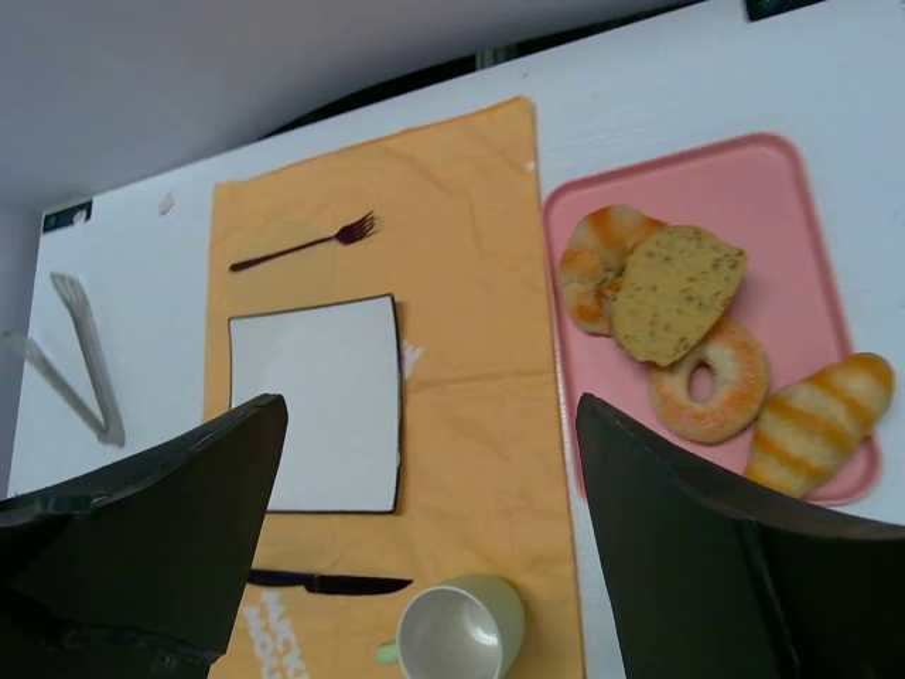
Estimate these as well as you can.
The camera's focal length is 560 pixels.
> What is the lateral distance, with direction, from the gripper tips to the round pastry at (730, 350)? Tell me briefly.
21.8 cm to the right, approximately.
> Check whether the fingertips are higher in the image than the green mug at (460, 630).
Yes.
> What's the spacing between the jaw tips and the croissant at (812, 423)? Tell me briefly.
The gap is 35.2 cm.
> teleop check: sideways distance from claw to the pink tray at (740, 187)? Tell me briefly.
Estimate: 25.3 cm to the right.
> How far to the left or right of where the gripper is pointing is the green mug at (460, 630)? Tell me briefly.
Close to 1.2 cm to the right.
